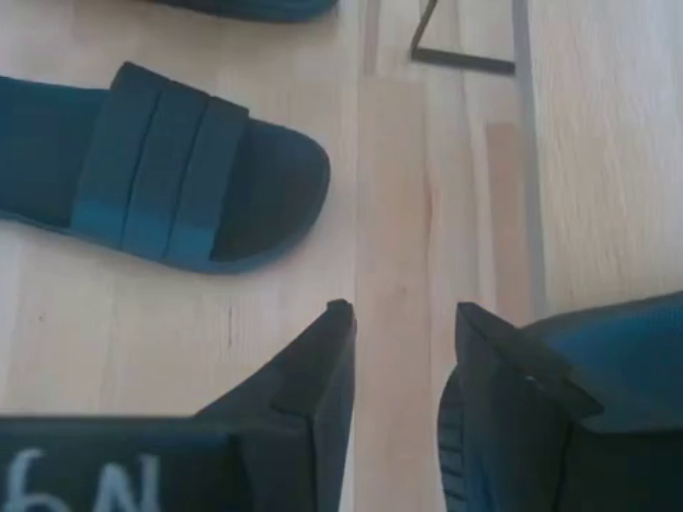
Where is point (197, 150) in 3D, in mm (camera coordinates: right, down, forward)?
(-74, -54, 238)

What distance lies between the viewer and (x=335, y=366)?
0.253 feet

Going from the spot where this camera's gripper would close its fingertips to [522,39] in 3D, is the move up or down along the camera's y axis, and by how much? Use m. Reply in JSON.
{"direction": "up", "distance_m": 0.101}

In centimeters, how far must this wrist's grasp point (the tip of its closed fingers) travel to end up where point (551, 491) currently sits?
5.3

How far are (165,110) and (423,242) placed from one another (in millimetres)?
168

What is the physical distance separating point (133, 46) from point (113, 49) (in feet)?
0.040

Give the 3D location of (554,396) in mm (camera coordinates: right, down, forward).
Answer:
(28, 19, 60)

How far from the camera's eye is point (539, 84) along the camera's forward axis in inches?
6.52

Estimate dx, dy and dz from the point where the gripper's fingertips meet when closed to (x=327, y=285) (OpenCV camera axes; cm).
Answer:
(-2.2, -0.1, 17.4)

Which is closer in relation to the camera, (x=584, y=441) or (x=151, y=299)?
(x=584, y=441)

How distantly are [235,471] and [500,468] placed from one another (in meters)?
0.052

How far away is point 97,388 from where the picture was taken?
252mm

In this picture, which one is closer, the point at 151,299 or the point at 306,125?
the point at 151,299

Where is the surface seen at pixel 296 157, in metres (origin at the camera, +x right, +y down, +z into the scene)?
(-0.026, -0.057, 0.267)

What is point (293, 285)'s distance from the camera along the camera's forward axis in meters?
0.279

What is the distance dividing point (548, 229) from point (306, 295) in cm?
15.9

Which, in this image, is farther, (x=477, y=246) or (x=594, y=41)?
(x=477, y=246)

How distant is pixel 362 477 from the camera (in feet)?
0.857

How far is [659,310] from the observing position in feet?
0.408

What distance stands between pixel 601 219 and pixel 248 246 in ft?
0.567

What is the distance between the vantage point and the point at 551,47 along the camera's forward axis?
6.70 inches

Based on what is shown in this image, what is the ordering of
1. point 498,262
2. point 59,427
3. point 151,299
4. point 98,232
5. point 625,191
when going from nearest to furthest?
point 59,427 < point 625,191 < point 98,232 < point 151,299 < point 498,262

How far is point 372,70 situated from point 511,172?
12.1 cm

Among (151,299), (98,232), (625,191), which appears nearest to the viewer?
(625,191)

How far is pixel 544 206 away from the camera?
15.4cm

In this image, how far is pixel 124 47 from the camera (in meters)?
0.299

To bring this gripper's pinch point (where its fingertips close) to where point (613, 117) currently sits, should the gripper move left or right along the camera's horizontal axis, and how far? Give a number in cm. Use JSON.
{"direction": "right", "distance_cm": 8.8}
